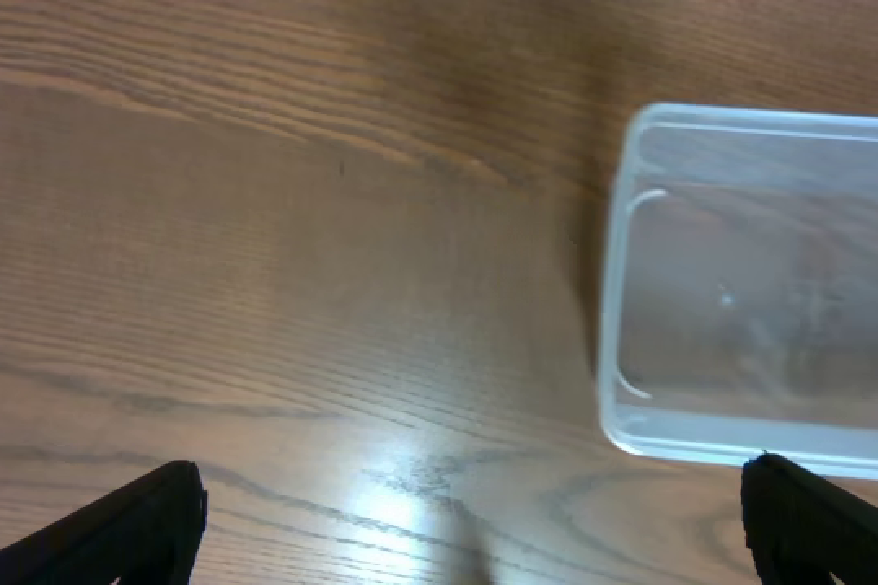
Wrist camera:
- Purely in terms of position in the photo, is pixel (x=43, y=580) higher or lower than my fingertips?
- lower
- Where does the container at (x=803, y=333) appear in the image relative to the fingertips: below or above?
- above
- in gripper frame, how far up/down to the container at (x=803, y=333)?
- 0.123 metres down
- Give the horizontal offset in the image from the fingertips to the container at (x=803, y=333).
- 0.229 metres to the right
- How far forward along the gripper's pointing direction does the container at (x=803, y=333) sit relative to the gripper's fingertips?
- ~0.264 metres
